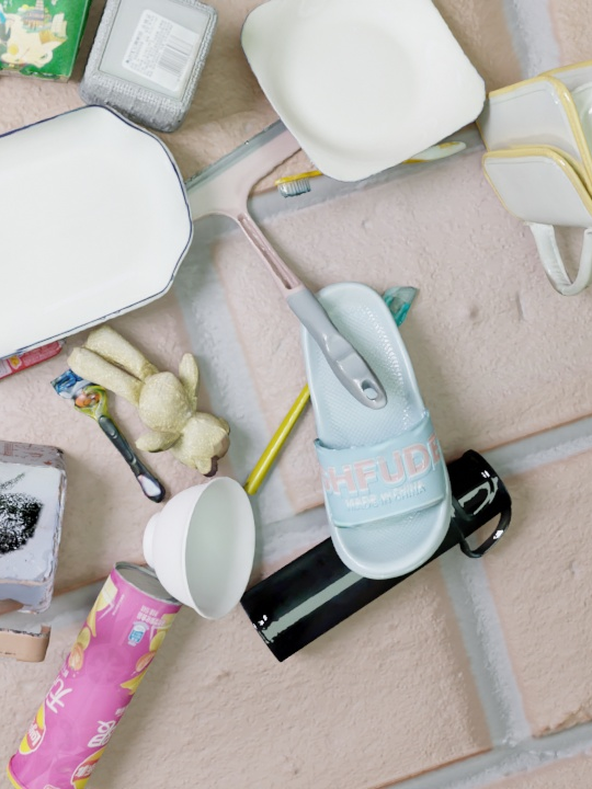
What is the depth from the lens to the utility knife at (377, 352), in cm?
87.0
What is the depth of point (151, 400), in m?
0.805
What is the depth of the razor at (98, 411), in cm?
86.1
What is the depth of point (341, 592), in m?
0.841
